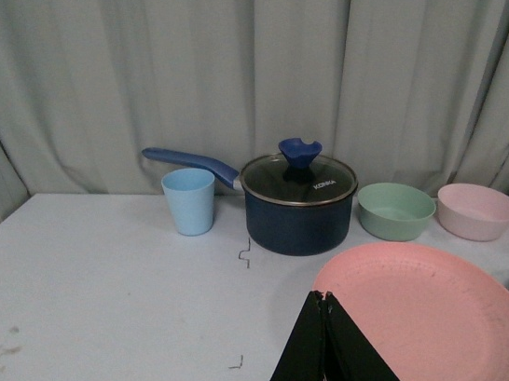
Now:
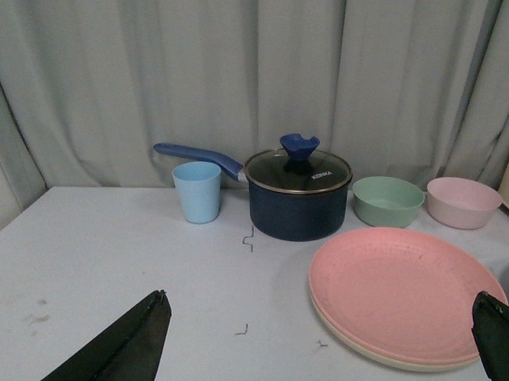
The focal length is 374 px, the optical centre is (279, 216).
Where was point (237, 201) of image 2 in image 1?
[232, 210]
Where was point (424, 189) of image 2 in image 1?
[434, 196]
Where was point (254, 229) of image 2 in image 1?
[250, 242]
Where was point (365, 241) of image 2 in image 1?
[373, 257]
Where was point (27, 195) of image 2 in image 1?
[6, 203]
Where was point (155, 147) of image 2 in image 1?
[143, 152]
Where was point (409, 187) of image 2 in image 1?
[419, 195]
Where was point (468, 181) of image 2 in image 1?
[481, 187]
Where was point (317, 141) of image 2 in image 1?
[319, 146]
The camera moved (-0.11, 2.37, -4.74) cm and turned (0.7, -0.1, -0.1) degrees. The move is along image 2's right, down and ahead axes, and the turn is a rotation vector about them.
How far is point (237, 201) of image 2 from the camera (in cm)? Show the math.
Same point in image 1: (232, 210)
Lens distortion: small
With the camera's turn undone = (232, 210) rotated by (-0.7, 0.1, 0.1) degrees = (233, 214)
Shift in y = 214 - 201 = 13 px
Pixels from centre = 214 - 216 = -2 px
Depth = (focal length × move down - pixels from centre × move ahead) / shift = (374 × 2.37 - (-2) × (-4.74)) / 13 = (886.38 - 9.48) / 13 = 876.9 / 13 = 67.5 cm
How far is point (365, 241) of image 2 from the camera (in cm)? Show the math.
Same point in image 1: (373, 257)
Lens distortion: small
With the camera's turn undone = (373, 257) rotated by (-0.7, 0.1, 0.1) degrees = (374, 262)
Shift in y = 262 - 241 = 21 px
Pixels from centre = 262 - 216 = 46 px
Depth = (focal length × move down - pixels from centre × move ahead) / shift = (374 × 2.37 - 46 × (-4.74)) / 21 = (886.38 - (-218.04)) / 21 = 1104.42 / 21 = 52.6 cm
